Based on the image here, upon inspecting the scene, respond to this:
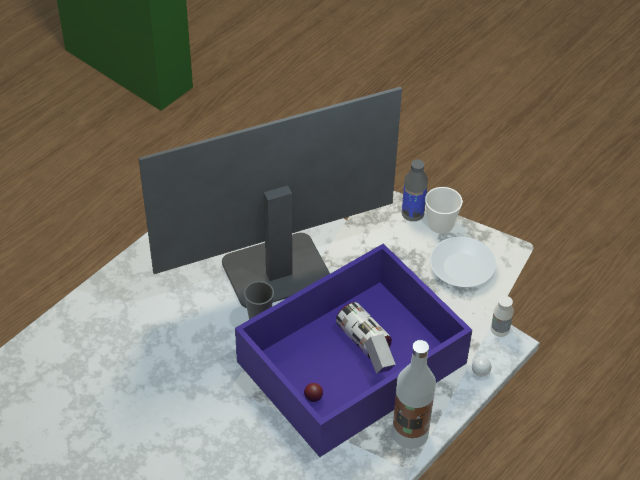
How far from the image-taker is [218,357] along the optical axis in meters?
2.82

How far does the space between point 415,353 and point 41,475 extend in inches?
31.58

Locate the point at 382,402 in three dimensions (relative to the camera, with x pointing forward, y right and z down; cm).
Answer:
(268.0, 12.9, 33.5)

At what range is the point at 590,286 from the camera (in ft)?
13.74

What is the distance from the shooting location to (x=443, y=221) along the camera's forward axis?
3.02 m

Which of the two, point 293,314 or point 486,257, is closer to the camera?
point 293,314

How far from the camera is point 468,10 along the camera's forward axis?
5106mm

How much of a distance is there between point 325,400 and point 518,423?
1248 mm

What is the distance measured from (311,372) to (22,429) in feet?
2.02

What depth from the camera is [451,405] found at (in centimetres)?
274.8

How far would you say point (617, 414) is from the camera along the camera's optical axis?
386.3 centimetres

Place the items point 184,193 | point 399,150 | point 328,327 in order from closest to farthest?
1. point 184,193
2. point 328,327
3. point 399,150

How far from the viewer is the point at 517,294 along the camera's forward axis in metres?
4.16

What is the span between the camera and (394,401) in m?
2.71

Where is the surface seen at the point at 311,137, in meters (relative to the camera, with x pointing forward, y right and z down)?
(2.702, -0.018, -0.213)

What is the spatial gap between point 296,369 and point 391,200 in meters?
0.46

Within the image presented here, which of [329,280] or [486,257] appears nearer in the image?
[329,280]
